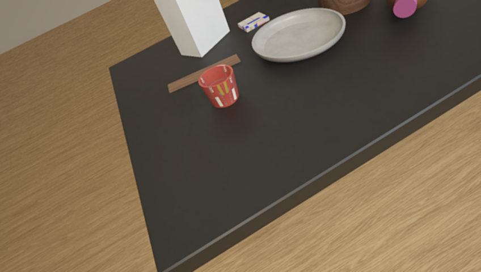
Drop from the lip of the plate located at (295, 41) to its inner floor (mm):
17
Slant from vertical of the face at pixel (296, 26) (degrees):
90
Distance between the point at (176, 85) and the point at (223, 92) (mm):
145
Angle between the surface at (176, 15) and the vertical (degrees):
0
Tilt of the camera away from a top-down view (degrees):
48
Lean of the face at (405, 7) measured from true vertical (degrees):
0
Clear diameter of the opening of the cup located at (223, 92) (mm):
50
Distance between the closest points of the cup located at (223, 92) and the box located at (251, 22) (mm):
184
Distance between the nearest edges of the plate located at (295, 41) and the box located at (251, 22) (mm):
50
